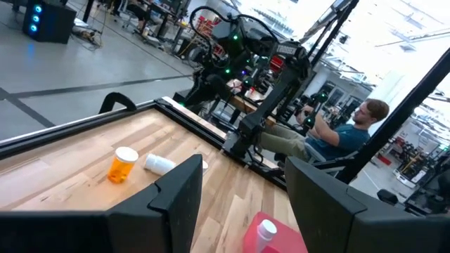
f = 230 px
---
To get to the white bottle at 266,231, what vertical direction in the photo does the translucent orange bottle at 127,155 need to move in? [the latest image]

down

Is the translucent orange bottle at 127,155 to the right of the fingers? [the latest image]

No

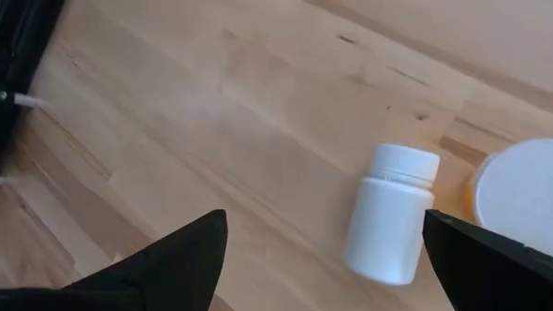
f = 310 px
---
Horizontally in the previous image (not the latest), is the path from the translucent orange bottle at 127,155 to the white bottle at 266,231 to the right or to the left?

right

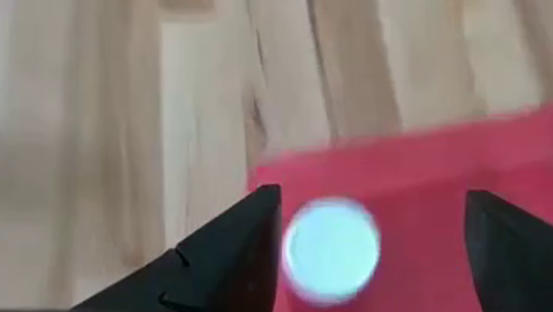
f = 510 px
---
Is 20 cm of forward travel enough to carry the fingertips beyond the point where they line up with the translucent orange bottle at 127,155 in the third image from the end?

No

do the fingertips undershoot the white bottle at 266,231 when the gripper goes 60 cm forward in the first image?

No

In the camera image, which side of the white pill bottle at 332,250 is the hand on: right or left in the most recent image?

right

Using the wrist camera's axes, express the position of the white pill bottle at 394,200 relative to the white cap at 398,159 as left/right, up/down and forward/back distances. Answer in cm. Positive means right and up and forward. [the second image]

[-0.3, -2.1, -0.2]

